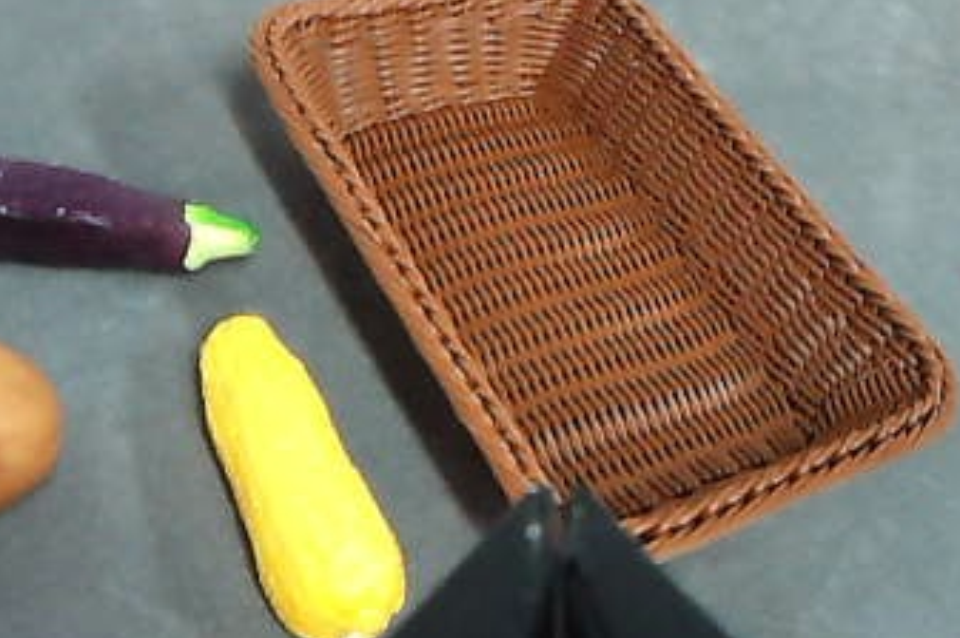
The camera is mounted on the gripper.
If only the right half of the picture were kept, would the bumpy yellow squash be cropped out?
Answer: Yes
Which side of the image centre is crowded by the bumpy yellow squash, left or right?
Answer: Left
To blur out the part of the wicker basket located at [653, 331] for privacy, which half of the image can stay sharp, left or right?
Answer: Left
